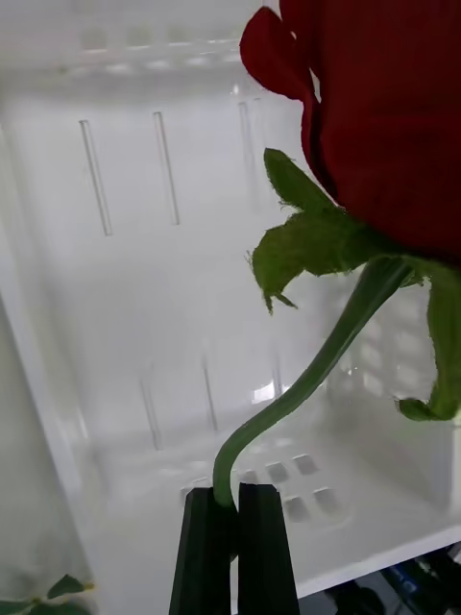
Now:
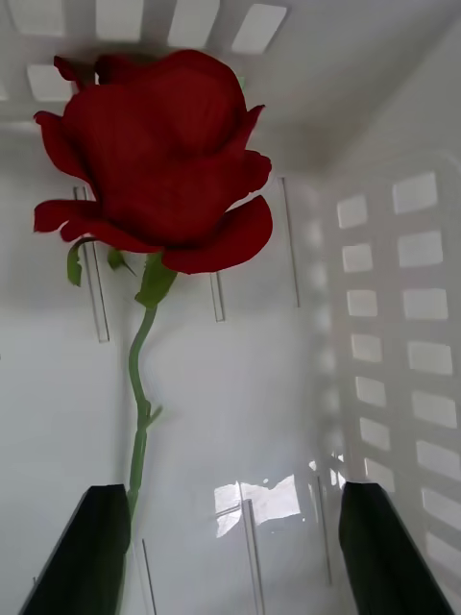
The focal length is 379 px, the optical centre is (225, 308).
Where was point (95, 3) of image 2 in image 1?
out of view
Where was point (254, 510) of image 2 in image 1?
[280, 348]
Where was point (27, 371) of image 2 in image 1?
[130, 243]
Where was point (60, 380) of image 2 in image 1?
[150, 249]
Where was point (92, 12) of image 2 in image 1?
out of view
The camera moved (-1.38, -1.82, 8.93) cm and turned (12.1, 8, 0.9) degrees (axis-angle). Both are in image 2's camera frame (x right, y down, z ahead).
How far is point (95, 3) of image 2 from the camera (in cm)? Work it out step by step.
Match in image 1: out of view, so can't triangulate
Depth: about 11.3 cm
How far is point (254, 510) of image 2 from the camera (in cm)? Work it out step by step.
Match in image 1: (280, 348)
Lens distortion: small
Corrected for the turn = (280, 348) rotated by (-12.1, -8, -0.9) degrees = (229, 431)
Parallax in y = 431 - 510 = -79 px
Pixels from centre = 431 - 308 = 123 px
Depth = (focal length * move down - pixels from centre * move ahead) / parallax = (379 * (-1.82) - 123 * 8.93) / (-79) = (-689.78 - 1098.39) / (-79) = -1788.17 / (-79) = 22.6 cm
